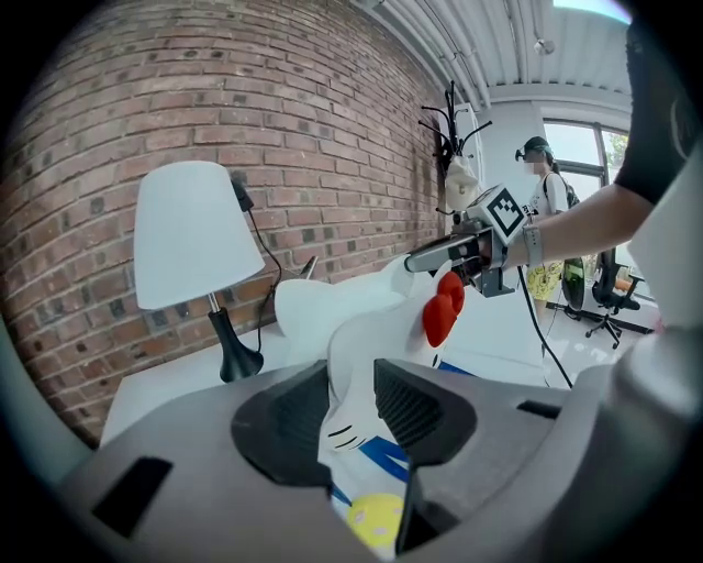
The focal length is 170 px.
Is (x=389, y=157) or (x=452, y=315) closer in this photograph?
(x=452, y=315)

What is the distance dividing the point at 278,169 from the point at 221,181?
0.273m

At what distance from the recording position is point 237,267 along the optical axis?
194mm

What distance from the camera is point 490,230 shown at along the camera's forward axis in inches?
7.19

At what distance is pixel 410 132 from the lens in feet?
2.521

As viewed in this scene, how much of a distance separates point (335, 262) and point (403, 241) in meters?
0.483

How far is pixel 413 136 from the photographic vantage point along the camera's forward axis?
2.621 ft

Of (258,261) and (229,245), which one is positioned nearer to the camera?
(229,245)

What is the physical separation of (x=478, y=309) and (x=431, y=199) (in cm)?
93.1

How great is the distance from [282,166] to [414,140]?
90.2cm

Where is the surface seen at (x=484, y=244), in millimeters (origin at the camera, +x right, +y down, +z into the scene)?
(190, -53, 199)

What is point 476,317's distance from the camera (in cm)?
42.2

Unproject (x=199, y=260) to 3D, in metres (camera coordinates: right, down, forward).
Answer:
(-0.180, -0.025, 0.153)

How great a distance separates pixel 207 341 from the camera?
0.345 m

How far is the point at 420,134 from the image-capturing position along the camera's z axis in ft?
2.773

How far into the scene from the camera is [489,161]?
4.571 feet

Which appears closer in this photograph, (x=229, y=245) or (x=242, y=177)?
(x=229, y=245)

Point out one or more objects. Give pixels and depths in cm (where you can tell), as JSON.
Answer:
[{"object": "bench", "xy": [153, 392]}, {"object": "backpack", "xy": [372, 318]}, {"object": "lamp", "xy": [192, 235]}, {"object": "bow", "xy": [444, 309], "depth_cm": 14.2}]
